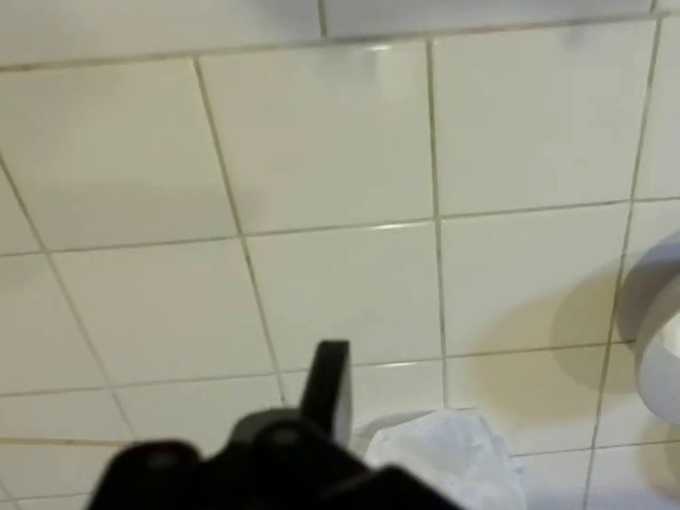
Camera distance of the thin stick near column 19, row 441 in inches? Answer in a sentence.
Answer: The camera's distance to the thin stick near column 19, row 441 comes out to 19.9 inches.
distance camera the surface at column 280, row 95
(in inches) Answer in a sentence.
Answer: The estimated depth of the surface at column 280, row 95 from the camera is 13.8 inches.
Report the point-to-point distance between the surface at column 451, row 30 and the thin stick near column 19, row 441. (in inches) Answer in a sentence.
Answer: Taking depth into account, the surface at column 451, row 30 and the thin stick near column 19, row 441 are 15.9 inches apart.
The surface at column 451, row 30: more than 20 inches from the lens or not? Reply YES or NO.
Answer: NO
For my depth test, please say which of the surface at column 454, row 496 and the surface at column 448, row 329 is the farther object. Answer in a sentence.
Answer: Seen from the camera, of the surface at column 454, row 496 and the surface at column 448, row 329 the further one is the surface at column 454, row 496.
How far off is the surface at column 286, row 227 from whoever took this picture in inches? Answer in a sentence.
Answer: The surface at column 286, row 227 has a depth from the camera of 15.6 inches.
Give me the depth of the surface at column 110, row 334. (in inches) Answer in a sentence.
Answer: From the lens, the surface at column 110, row 334 is about 17.5 inches away.
